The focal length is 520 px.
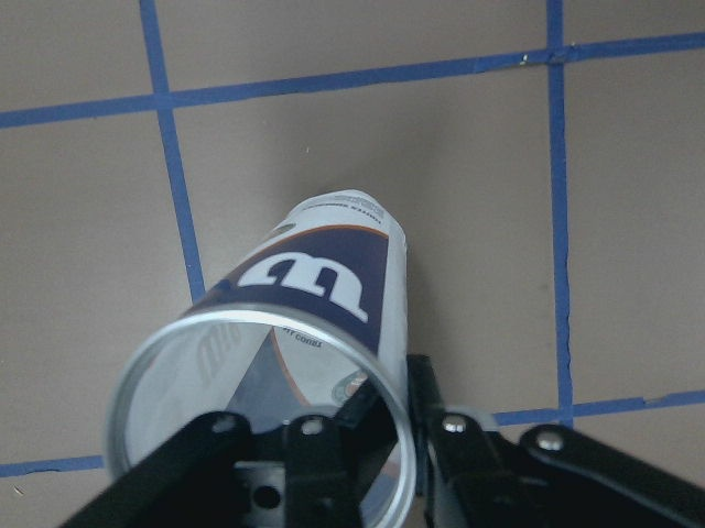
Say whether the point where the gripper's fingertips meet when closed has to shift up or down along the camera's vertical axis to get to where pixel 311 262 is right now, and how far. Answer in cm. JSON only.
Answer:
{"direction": "up", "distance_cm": 3.9}

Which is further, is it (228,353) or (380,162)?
(380,162)

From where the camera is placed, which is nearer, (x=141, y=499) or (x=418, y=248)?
(x=141, y=499)

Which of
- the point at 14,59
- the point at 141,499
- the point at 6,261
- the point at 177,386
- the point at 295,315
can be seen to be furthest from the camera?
the point at 6,261

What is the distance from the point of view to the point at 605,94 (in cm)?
31.7

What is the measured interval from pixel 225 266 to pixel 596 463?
275 mm

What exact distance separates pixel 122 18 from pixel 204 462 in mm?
300

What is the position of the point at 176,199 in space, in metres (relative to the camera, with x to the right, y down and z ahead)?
(-0.117, -0.040, 0.327)

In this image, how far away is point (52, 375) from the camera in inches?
13.72

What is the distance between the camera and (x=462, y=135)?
321 millimetres

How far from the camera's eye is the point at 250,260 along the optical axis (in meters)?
0.177

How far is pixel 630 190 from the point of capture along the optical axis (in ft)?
1.075

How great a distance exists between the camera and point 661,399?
354 mm

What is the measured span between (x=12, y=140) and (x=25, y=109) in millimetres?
21

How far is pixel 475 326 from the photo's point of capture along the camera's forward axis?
344 mm

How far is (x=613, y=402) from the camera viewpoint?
355 mm

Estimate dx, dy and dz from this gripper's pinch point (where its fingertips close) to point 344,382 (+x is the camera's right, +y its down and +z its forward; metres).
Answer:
(-0.019, 0.013, 0.061)

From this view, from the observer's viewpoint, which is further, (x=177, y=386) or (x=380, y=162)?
(x=380, y=162)

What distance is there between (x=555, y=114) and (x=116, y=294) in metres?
0.304

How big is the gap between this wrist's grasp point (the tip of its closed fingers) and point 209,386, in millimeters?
68

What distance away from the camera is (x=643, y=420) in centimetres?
35.7

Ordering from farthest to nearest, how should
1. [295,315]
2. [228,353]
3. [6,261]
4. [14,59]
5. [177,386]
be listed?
[6,261] > [14,59] > [228,353] > [177,386] > [295,315]

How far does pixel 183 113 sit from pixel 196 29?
0.050m

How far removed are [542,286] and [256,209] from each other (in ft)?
0.633

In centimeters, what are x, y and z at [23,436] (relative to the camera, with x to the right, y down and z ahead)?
(-23.5, 12.1, 35.7)

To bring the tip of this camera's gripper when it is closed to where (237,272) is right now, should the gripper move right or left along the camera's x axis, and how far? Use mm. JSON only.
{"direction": "left", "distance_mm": 51}

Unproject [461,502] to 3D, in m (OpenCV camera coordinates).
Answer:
(0.016, 0.040, 0.085)
